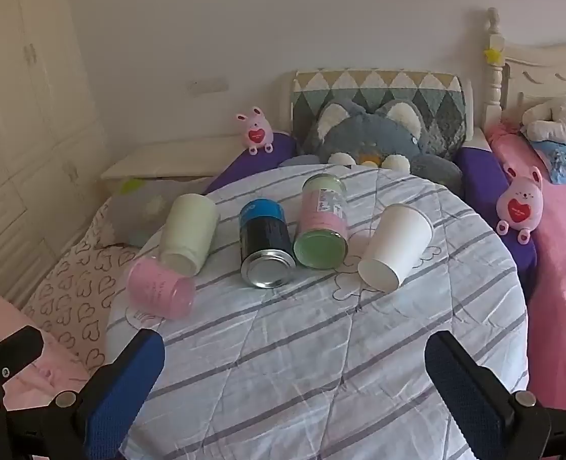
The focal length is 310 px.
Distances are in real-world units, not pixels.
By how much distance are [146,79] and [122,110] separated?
1.053ft

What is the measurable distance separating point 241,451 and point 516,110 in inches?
55.33

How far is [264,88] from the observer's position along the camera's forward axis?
1.370 m

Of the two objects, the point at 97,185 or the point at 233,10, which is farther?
the point at 97,185

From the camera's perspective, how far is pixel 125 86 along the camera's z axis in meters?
1.605

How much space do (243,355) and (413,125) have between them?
3.102 feet

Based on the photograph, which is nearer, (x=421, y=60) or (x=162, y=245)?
(x=162, y=245)

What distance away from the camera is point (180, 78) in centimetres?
147.6

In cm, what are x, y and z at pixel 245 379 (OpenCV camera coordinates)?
(-3.8, 14.6, 28.2)

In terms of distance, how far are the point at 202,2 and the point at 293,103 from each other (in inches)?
28.94

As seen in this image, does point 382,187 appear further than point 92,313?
No

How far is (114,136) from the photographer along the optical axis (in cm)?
187.8

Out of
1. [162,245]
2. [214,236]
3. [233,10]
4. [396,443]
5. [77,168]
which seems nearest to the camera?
[396,443]

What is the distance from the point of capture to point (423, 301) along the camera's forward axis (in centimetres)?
31.8

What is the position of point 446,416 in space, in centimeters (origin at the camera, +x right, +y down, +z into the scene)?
(14.2, 16.1, 20.9)

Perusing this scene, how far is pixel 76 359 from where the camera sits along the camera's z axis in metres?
0.649

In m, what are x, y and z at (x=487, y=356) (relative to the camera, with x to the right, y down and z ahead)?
(0.204, 0.124, 0.245)

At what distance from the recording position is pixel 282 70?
1.284m

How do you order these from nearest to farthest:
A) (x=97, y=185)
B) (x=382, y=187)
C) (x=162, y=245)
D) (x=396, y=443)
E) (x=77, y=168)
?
1. (x=396, y=443)
2. (x=162, y=245)
3. (x=382, y=187)
4. (x=77, y=168)
5. (x=97, y=185)

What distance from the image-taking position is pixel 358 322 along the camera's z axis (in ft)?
1.037

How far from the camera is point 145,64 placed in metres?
1.474

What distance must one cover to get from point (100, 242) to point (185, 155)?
603 millimetres
